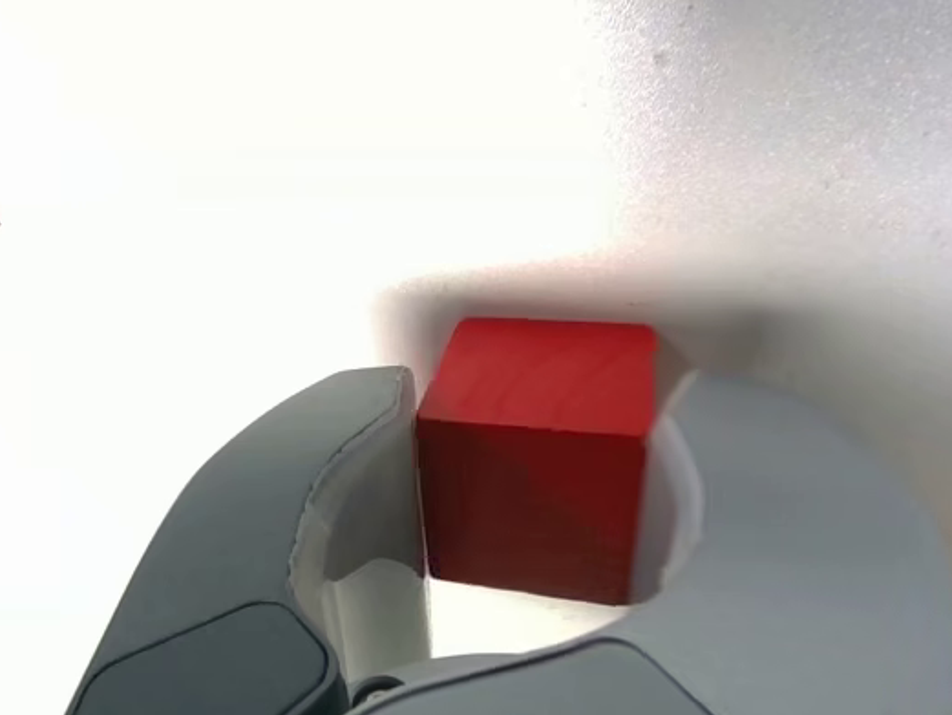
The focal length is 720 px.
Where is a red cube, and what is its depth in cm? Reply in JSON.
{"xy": [536, 450], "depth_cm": 11.4}
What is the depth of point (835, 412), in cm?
14.1
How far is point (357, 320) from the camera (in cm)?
16.1
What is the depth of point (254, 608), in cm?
7.5
